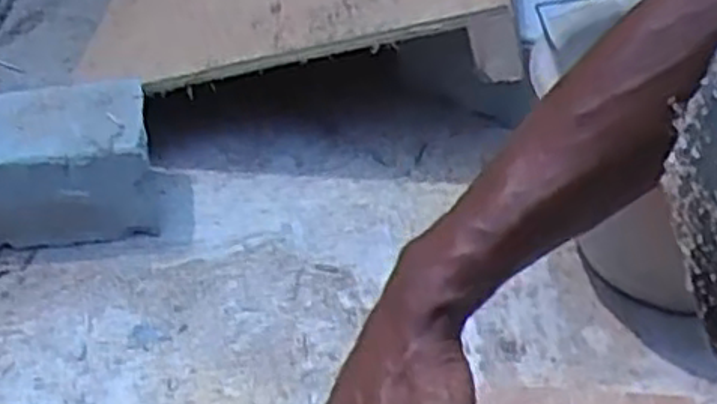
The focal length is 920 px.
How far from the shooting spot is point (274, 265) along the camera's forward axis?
0.766 metres

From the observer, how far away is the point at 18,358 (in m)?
0.704

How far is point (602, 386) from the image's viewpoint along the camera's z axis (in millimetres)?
662

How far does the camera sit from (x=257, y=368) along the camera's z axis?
689mm

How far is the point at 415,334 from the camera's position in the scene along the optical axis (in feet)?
1.437

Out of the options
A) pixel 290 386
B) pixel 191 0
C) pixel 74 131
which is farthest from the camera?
pixel 191 0

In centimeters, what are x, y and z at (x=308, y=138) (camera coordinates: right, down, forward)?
(-4.6, -5.8, 84.9)

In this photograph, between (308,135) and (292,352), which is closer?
(292,352)

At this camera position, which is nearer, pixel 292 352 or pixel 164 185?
pixel 292 352

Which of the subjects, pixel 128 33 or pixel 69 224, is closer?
pixel 69 224

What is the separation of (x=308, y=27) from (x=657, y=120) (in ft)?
1.437

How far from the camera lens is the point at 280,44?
0.793 m

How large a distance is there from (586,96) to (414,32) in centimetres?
35.2

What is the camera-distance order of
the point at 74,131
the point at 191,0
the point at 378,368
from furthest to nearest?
the point at 191,0 > the point at 74,131 > the point at 378,368

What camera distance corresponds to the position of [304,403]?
0.665 m

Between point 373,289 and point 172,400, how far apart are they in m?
0.182

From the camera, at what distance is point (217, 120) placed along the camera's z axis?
0.844 meters

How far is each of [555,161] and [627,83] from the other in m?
0.046

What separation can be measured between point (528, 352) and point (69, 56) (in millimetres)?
601

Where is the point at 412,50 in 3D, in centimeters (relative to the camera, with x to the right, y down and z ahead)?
(4.5, -12.7, 77.2)

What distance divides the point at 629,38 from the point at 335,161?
1.501 ft

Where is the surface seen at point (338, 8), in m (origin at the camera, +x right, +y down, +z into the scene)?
(-0.017, -0.170, 0.806)

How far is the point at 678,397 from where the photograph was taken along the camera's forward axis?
651 millimetres
